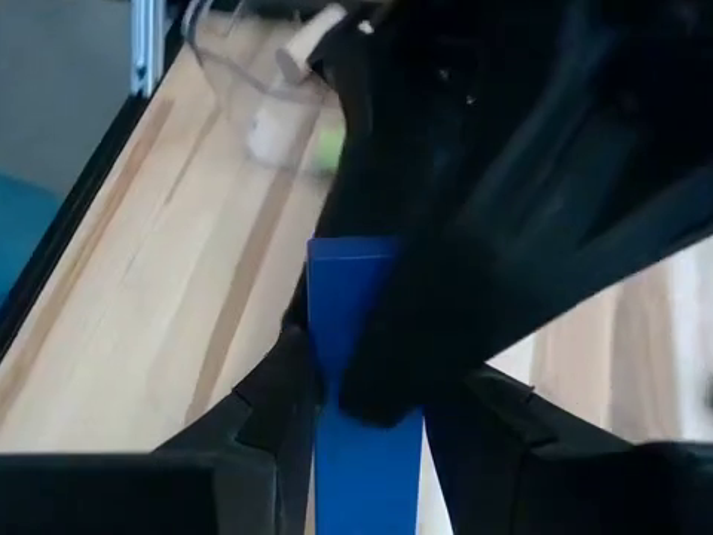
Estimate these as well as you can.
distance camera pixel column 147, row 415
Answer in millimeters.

274 mm.

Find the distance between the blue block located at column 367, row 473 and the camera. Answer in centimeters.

10.6 cm.

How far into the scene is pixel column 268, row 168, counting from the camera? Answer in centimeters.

35.2 cm.

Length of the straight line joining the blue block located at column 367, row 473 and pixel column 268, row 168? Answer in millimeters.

281 mm.

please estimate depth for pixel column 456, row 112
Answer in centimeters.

12.6 cm.

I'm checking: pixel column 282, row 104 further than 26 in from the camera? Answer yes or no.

No.

